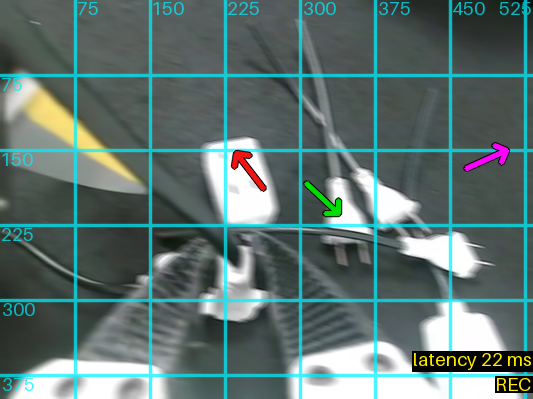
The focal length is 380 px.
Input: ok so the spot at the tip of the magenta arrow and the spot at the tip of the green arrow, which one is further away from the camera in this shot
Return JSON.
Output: {"result": "spot at the tip of the magenta arrow"}
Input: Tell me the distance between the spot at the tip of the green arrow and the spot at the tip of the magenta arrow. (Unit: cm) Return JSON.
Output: {"result_cm": 14.3}
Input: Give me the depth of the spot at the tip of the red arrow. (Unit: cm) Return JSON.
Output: {"result_cm": 20.8}
